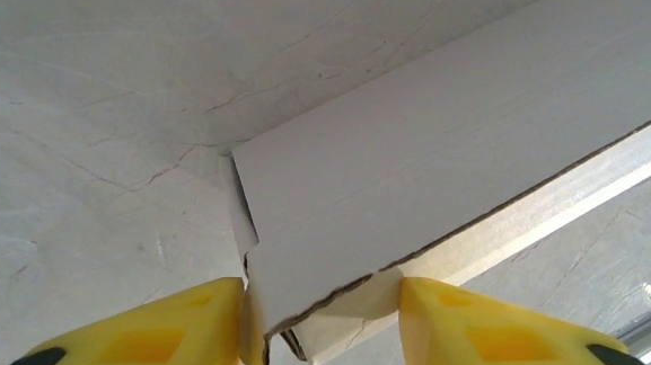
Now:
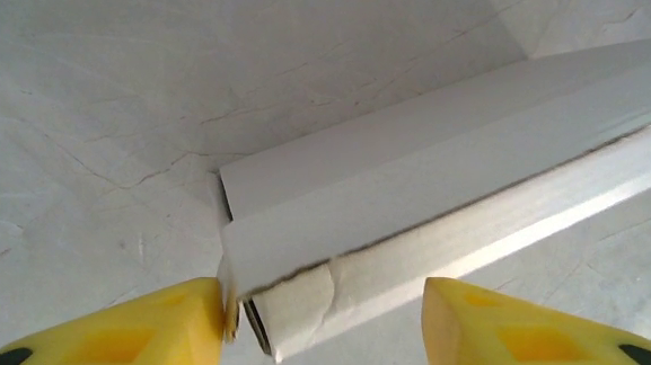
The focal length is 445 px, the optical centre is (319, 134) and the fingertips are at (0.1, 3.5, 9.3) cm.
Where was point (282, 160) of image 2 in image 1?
[295, 143]
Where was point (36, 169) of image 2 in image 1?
[40, 182]
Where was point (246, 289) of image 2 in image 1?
[278, 321]
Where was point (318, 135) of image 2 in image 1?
[331, 110]
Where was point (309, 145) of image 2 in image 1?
[322, 123]
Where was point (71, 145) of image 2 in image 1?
[72, 153]
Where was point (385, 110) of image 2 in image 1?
[399, 75]
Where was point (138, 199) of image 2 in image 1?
[150, 200]
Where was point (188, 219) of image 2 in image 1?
[205, 214]
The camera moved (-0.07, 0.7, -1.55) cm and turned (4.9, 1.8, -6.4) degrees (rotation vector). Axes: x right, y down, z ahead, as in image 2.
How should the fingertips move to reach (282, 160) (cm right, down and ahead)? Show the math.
Same point in image 1: (295, 143)
Lens distortion: small
With the camera's turn undone = (295, 143) rotated by (-4.9, -1.8, 6.4) degrees = (278, 178)
Parallax in y = 178 - 160 = 18 px
Pixels from centre = 178 - 134 = 44 px
Depth = (focal length × move down - pixels from centre × move ahead) / parallax = (445 × 0.7 - 44 × (-1.55)) / 18 = (311.5 - (-68.2)) / 18 = 379.7 / 18 = 21.1 cm
Right of the camera = (x - centre x) × depth / focal length = (282 - 319) × 21.1 / 445 = -1.8 cm
Down from the camera = (y - centre y) × depth / focal length = (160 - 134) × 21.1 / 445 = 1.2 cm
Offset = (right, down, depth) - fingertips = (-1.8, 1.2, 21.1) - (0.1, 3.5, 9.3) = (-1.9, -2.3, 11.8) cm
Between the fingers? no
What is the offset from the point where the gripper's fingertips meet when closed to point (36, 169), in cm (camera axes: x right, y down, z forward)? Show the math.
Same point in image 1: (40, 182)
Lens distortion: small
With the camera's turn undone = (40, 182) rotated by (-4.9, -1.8, 6.4) degrees = (11, 189)
Parallax in x = 11 - 36 = -25 px
Pixels from centre = 11 - 319 = -308 px
Depth = (focal length × move right - pixels from centre × move ahead) / parallax = (445 × (-0.07) - (-308) × (-1.55)) / (-25) = (-31.15 - 477.4) / (-25) = -508.55 / (-25) = 20.3 cm
Right of the camera ≈ -13.1 cm
Down from the camera ≈ 1.6 cm
Offset = (right, down, depth) - fingertips = (-13.1, 1.6, 20.3) - (0.1, 3.5, 9.3) = (-13.2, -1.9, 11.0) cm
Between the fingers? no
